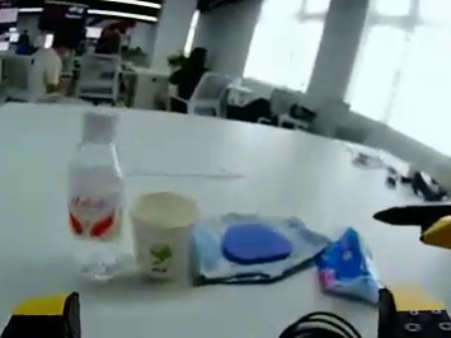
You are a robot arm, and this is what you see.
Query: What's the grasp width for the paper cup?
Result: 6cm
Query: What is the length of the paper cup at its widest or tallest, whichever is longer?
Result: 10cm
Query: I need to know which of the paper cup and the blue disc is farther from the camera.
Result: the blue disc
